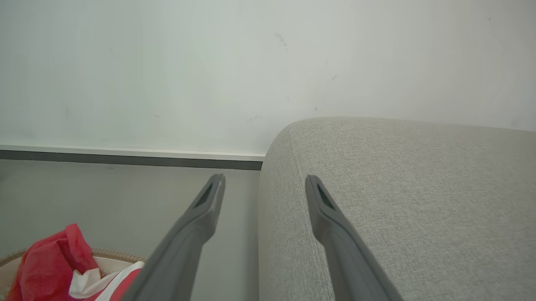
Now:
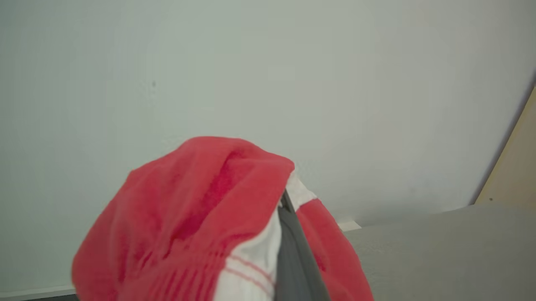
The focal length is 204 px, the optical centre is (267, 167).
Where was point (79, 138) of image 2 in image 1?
[190, 11]
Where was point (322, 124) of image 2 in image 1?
[415, 19]
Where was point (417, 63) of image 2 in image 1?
out of view
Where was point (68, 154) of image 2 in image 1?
[180, 27]
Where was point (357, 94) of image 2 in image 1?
out of view
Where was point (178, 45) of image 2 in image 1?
out of view
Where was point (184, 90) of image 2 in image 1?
out of view
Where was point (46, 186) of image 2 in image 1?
[159, 58]
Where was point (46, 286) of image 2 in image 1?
[149, 154]
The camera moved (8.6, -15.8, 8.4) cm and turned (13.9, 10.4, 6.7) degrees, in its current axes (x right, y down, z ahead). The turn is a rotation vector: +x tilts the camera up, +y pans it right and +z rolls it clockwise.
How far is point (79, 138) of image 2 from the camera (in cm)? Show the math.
In image 1: (190, 11)
Lens distortion: too large to triangulate
Depth ≈ 40.4 cm
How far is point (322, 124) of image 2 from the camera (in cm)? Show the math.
In image 1: (415, 19)
Lens distortion: too large to triangulate
Depth ≈ 52.8 cm
